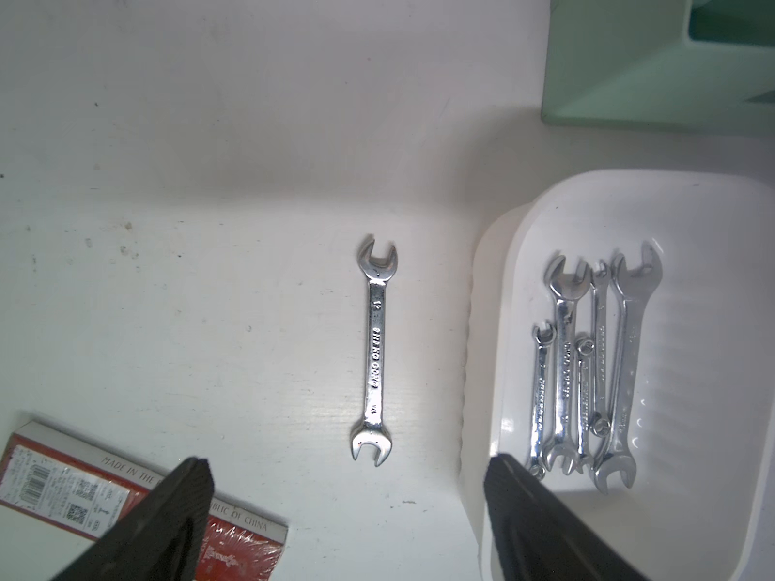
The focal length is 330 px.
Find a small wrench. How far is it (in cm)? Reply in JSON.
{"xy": [567, 287], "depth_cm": 22.8}
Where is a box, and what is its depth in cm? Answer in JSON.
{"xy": [61, 481], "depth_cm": 21.2}
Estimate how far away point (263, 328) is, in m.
0.22
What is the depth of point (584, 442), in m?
0.24
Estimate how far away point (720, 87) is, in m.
0.16
